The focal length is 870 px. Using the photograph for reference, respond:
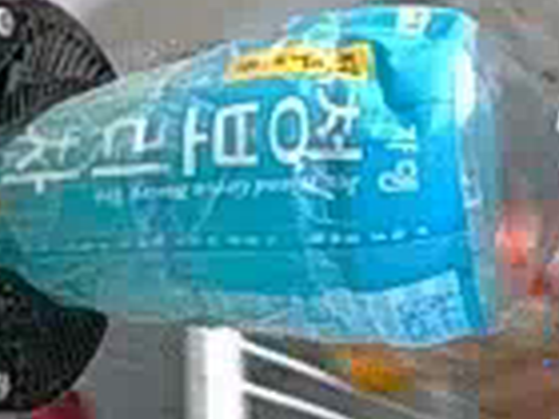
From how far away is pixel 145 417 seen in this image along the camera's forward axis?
695 mm

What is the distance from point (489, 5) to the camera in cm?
39.4

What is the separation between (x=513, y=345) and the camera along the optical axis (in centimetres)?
33.8

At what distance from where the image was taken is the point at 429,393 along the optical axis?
424 mm

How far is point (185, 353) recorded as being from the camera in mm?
702
